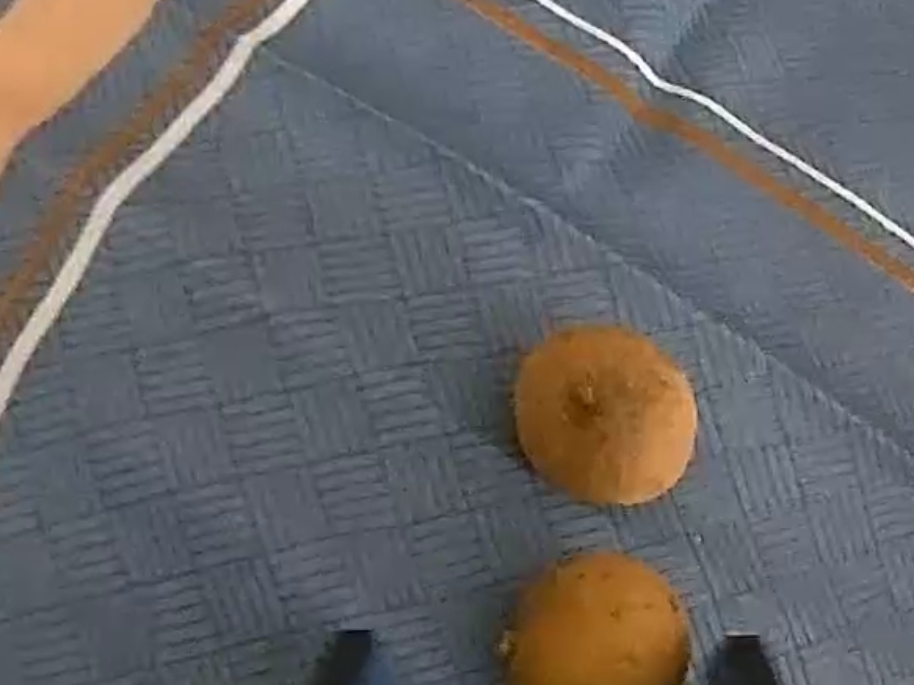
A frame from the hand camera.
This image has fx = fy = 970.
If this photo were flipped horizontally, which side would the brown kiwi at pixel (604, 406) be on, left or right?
left
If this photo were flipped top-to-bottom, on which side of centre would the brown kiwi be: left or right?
right
